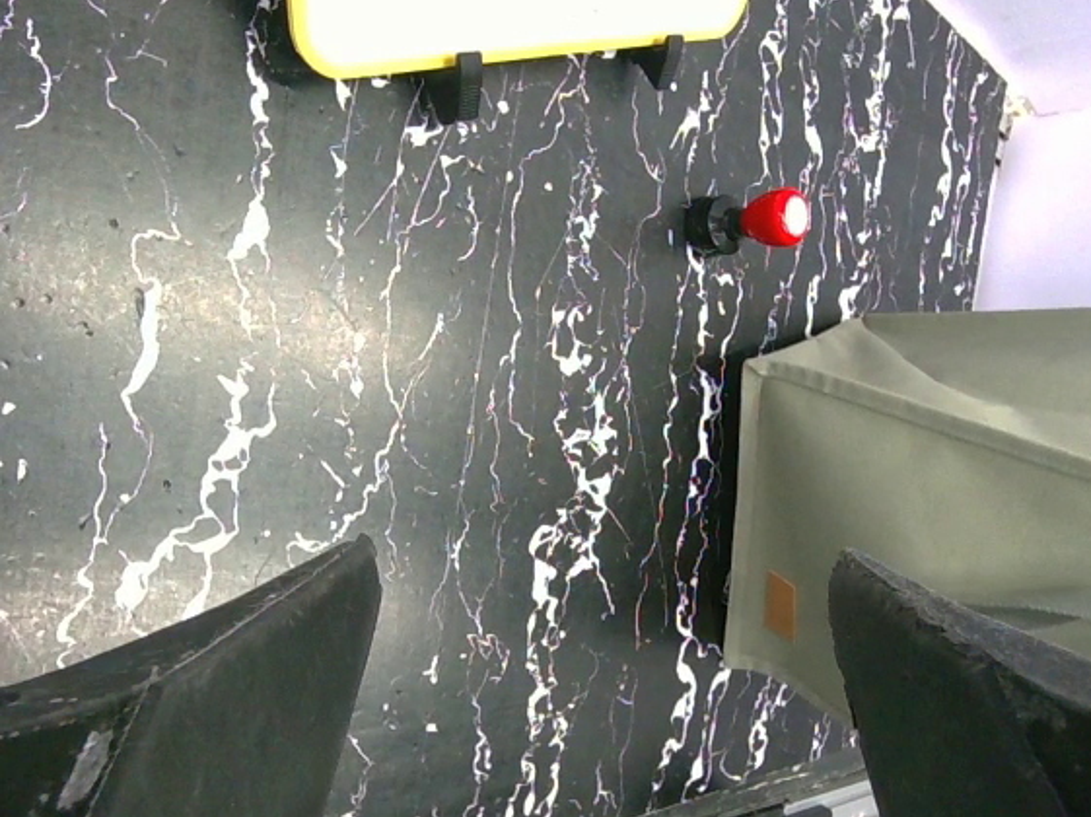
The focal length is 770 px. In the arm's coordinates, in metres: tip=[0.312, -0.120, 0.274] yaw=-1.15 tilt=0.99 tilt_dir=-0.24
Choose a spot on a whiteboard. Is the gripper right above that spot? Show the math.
Whiteboard: pixel (356, 32)
Spot straight below the gripper: (211, 433)
Error right in the picture ≈ 0.056 m
Error up in the picture ≈ 0.169 m
Picture right, in the arm's axes = (cos(yaw), sin(yaw)) = (cos(-1.15), sin(-1.15)) = (0.408, -0.913)
Picture up, in the arm's axes = (-sin(yaw), cos(yaw)) = (0.913, 0.408)
Move = error right · picture right + error up · picture up = 0.056 · (0.408, -0.913) + 0.169 · (0.913, 0.408) = (0.177, 0.018) m
New position = tip + move = (0.312, -0.120) + (0.177, 0.018) = (0.489, -0.102) m
Distance to move = √(0.177² + 0.018²) = 0.178 m
Lined up (within 0.02 m)? 0.178 ≥ 0.02, so no
